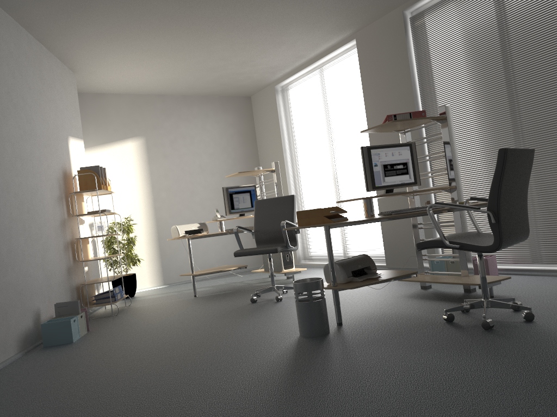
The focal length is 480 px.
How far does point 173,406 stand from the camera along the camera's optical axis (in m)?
2.26

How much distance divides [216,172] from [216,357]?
5.22 m

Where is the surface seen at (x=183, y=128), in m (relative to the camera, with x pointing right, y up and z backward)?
(-1.53, 1.29, -7.75)

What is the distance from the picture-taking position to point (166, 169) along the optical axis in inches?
297

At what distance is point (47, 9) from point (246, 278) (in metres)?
4.23

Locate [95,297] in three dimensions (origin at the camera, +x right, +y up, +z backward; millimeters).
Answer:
(-2023, -983, -5330)

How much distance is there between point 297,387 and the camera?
230cm

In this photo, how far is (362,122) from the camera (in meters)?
6.37

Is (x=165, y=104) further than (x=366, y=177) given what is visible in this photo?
Yes

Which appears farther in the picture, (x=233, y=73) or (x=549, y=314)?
(x=233, y=73)

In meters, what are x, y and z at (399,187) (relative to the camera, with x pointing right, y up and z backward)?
(1.01, 0.18, -4.03)

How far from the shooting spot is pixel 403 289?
4.50 m

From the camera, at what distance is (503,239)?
2.79 metres

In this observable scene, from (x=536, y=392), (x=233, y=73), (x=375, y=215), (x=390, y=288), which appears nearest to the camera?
(x=536, y=392)

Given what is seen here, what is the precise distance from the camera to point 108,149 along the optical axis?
7.12m

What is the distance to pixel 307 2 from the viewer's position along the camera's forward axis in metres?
5.00

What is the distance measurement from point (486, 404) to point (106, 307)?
16.6 ft

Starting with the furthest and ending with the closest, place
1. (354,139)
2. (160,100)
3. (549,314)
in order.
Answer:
1. (160,100)
2. (354,139)
3. (549,314)

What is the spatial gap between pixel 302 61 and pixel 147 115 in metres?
2.52

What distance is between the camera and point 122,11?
465 centimetres

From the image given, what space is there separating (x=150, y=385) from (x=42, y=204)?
2.73m

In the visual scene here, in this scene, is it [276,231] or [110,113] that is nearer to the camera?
[276,231]

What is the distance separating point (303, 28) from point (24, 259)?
12.7ft
